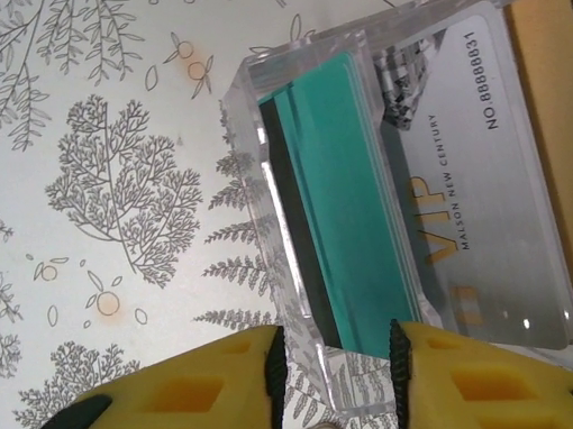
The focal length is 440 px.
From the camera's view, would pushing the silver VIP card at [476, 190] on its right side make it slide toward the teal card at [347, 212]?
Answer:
Yes
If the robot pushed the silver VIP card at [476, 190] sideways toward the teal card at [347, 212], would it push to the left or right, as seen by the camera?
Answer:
Left
